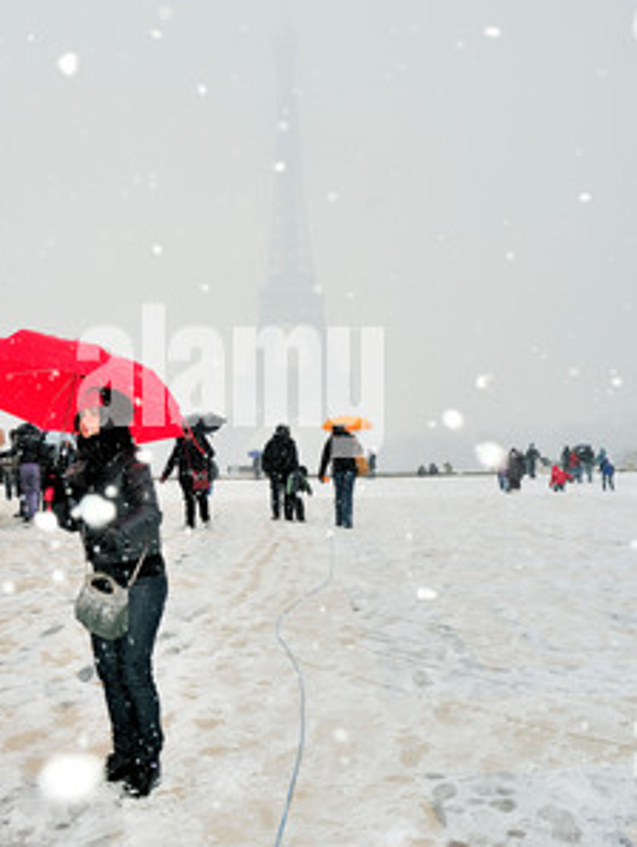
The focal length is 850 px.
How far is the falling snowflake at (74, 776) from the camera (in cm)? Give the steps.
Edges: (38, 777), (102, 777)
Actual span ≈ 30.3 cm
Span in pixels = 102 - 38 = 64 px
Depth = focal length · actual span / span in pixels = 850 · 30.3 / 64 = 402.4 cm
